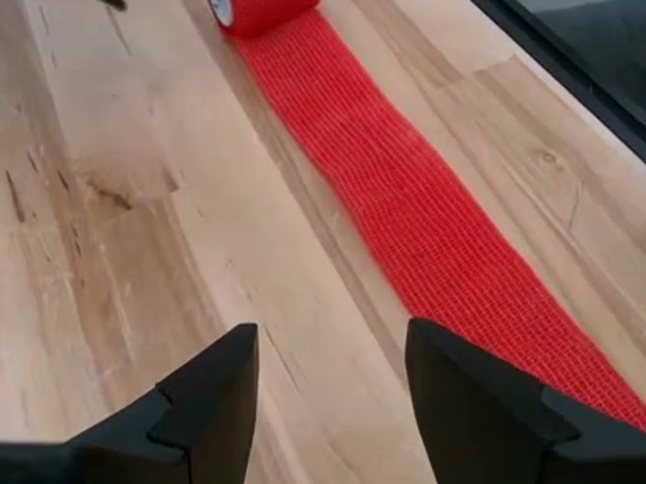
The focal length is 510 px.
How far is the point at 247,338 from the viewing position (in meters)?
0.091

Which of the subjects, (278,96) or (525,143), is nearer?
(525,143)

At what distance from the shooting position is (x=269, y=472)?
0.174 metres

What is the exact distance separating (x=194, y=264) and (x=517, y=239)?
136 millimetres

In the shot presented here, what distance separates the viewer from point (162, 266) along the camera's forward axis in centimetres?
21.7

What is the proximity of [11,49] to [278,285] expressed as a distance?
23.4 centimetres

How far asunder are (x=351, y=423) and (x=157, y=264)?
0.345 feet

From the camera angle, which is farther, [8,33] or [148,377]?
[8,33]

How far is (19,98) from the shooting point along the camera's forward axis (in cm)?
27.6

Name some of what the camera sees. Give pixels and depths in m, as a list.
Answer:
- black frame rail (571, 63): 0.262 m
- long red woven bandage strip (429, 227): 0.218 m

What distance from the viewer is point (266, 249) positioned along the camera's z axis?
21.8 centimetres

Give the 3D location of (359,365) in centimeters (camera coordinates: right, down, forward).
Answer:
(1.3, 4.6, 19.1)

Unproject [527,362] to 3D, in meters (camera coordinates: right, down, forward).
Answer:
(0.074, 0.044, 0.187)

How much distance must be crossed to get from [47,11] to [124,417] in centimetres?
33.8

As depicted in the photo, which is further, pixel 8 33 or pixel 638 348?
pixel 8 33

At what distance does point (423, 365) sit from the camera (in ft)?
0.333

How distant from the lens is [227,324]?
202 mm

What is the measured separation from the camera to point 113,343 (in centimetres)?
20.0
